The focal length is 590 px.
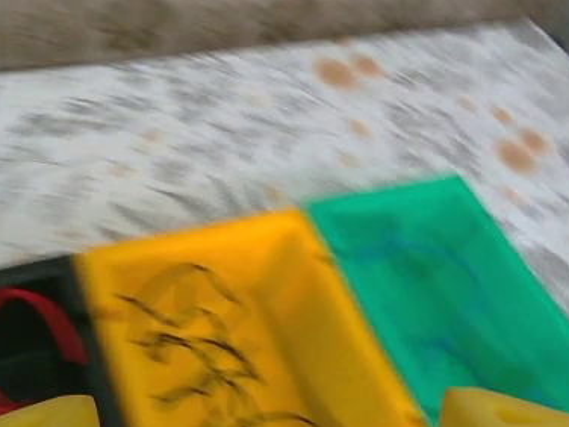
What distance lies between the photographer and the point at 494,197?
50.3cm

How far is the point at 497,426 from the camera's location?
0.078m

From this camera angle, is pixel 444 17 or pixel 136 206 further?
pixel 444 17

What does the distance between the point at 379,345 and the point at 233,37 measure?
332 mm

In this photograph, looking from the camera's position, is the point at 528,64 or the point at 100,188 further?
the point at 528,64

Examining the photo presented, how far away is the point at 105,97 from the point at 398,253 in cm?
23.7

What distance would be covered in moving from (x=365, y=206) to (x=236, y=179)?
11.5 centimetres

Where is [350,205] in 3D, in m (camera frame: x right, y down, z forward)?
(0.037, -0.005, 0.336)

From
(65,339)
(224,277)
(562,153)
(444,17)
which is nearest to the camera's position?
(65,339)

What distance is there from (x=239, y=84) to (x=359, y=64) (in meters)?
0.133

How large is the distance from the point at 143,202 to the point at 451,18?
0.434 metres

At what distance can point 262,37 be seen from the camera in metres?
0.533

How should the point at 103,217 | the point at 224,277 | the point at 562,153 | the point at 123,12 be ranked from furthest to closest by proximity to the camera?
1. the point at 562,153
2. the point at 123,12
3. the point at 103,217
4. the point at 224,277

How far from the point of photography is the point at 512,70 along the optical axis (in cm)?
63.9

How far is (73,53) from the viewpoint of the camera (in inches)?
17.70

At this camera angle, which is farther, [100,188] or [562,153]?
[562,153]

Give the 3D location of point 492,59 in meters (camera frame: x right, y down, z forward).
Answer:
(0.223, -0.165, 0.639)

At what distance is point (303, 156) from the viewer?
45.6cm

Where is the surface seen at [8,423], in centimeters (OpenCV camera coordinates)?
(-3.8, 2.9, 8.0)

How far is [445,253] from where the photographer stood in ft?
1.234

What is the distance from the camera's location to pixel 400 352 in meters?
0.283

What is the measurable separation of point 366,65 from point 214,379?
1.139 ft

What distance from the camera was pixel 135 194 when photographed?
384 millimetres
